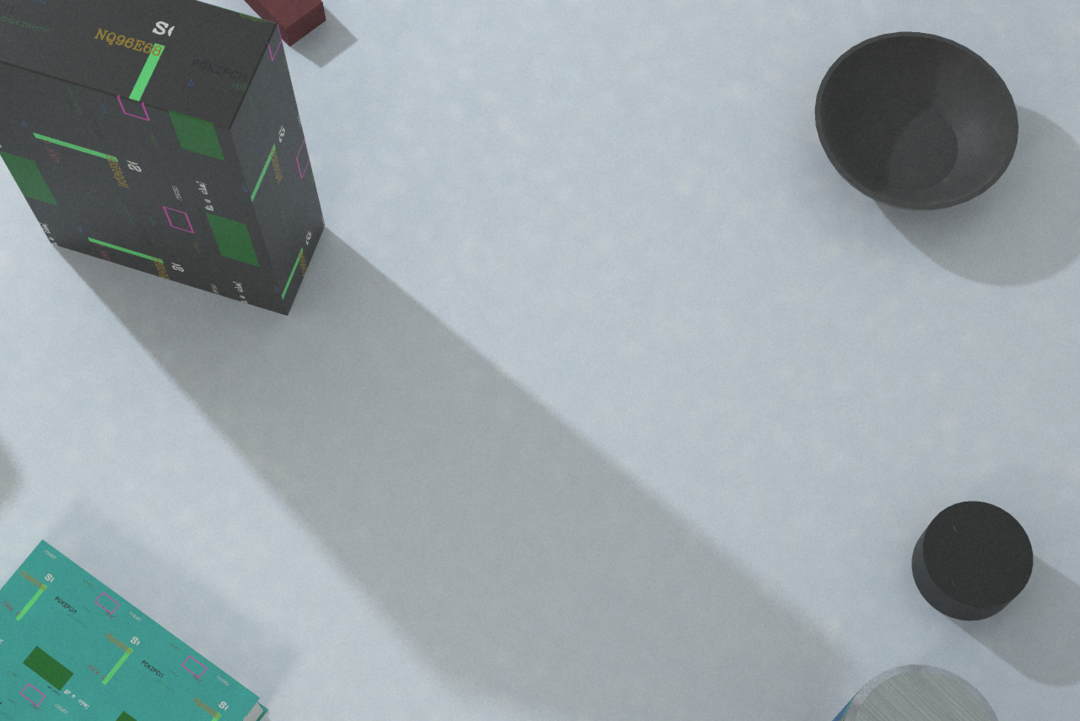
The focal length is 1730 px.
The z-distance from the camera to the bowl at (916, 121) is 40 inches.
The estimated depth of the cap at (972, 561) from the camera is 35 inches.
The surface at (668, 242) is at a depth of 39 inches.
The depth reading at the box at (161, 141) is 32 inches.
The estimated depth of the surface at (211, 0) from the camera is 42 inches.
